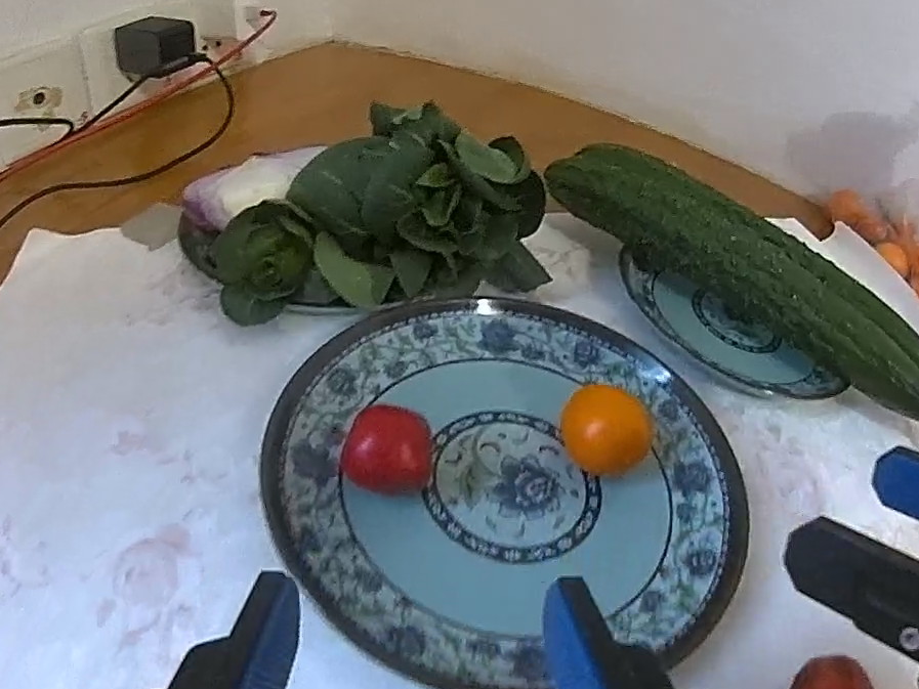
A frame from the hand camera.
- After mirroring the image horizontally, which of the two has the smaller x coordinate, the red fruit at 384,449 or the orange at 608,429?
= the orange
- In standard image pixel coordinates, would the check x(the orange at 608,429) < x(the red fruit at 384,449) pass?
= no
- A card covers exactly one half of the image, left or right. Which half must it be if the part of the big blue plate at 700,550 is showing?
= left
